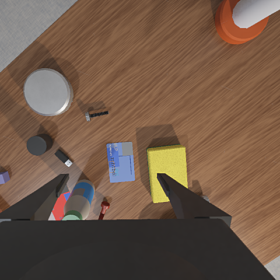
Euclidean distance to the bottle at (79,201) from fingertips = 6.7 inches.
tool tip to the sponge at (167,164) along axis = 7.3 inches.
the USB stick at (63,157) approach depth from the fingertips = 8.2 inches.
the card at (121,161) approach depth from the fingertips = 8.4 inches.
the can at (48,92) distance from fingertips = 9.3 inches.
